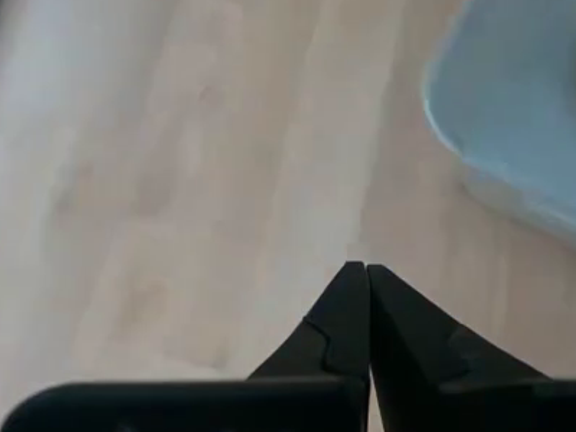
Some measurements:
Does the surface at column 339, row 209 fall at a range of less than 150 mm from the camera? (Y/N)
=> N.
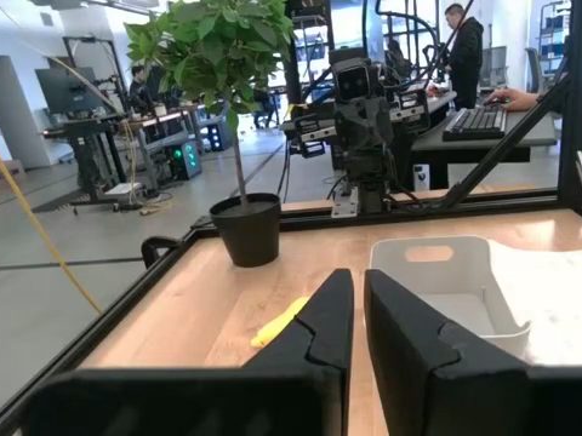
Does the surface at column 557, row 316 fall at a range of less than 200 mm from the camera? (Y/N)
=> N.
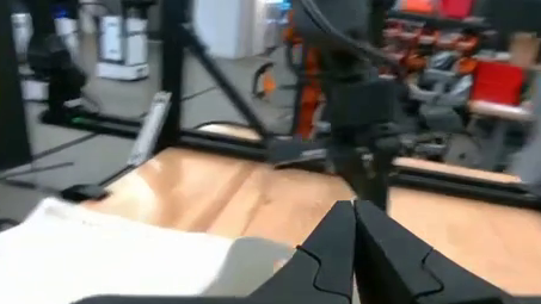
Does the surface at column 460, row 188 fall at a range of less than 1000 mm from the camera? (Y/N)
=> Y.
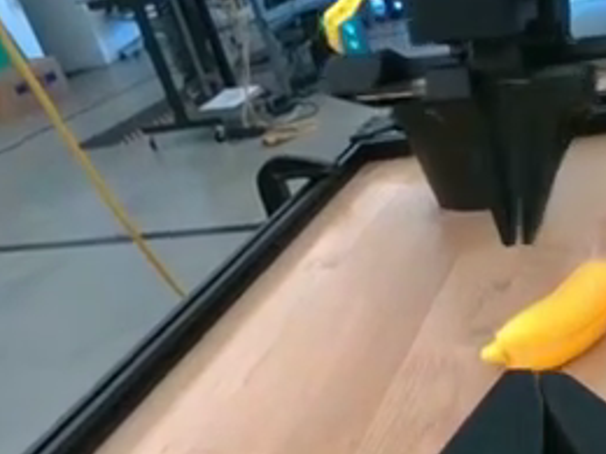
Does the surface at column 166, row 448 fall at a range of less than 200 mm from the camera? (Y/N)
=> N.
